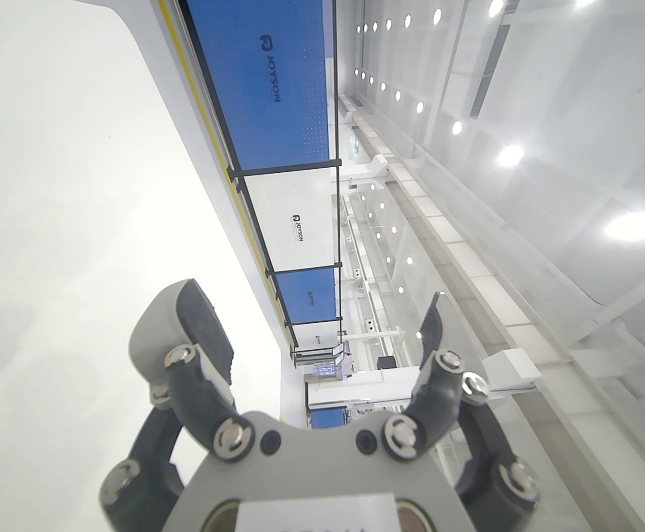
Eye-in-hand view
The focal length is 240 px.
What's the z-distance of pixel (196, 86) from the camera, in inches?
About 65.5 inches from the camera.
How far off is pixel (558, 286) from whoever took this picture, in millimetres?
3033 millimetres or so.
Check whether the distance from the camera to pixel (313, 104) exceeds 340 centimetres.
No.
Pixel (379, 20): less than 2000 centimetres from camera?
Yes.
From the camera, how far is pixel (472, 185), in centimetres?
It's about 427.7 centimetres away.
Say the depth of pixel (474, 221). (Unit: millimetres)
Roughly 4290 millimetres from the viewpoint.
